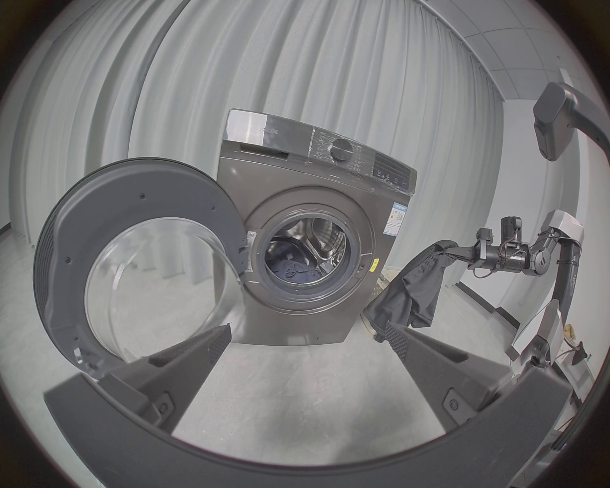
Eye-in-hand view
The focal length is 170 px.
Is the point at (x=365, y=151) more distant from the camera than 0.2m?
yep

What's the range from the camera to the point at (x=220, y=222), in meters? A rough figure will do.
about 0.31m

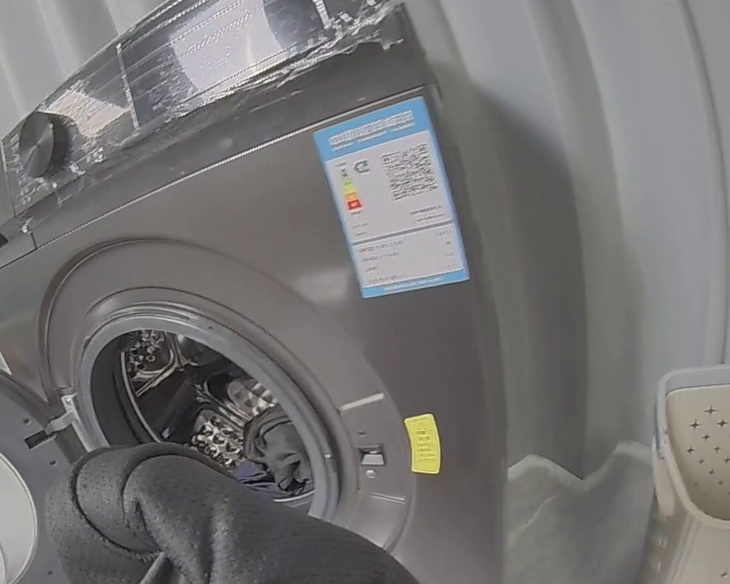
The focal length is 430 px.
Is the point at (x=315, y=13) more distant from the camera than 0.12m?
yep

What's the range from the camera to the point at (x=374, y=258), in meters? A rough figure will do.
about 0.28m

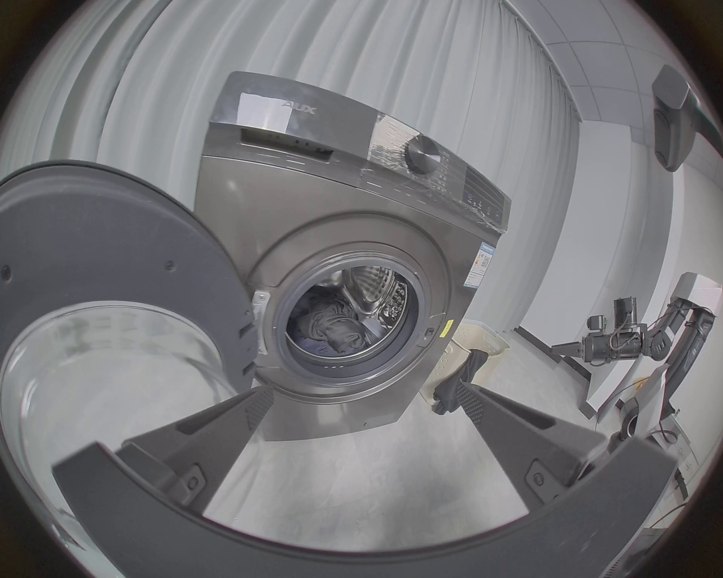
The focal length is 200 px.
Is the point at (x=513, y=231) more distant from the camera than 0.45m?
yep

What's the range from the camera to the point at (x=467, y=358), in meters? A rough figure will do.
about 0.67m

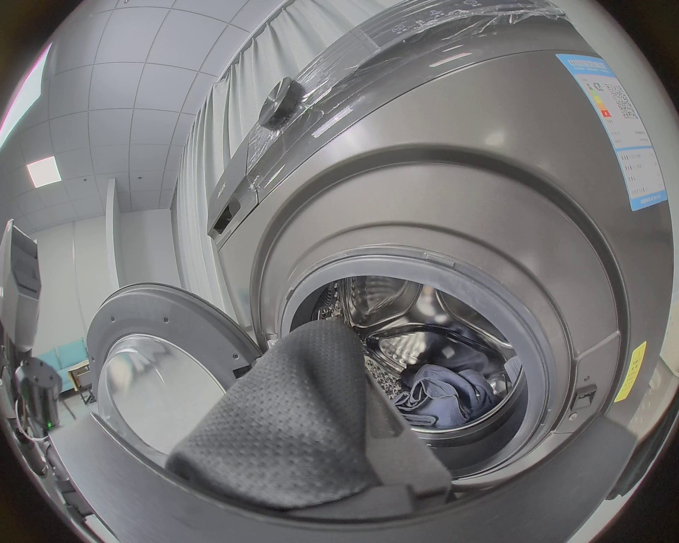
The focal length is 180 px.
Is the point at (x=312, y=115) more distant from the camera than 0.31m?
nope

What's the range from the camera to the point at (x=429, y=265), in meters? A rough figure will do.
about 0.12m

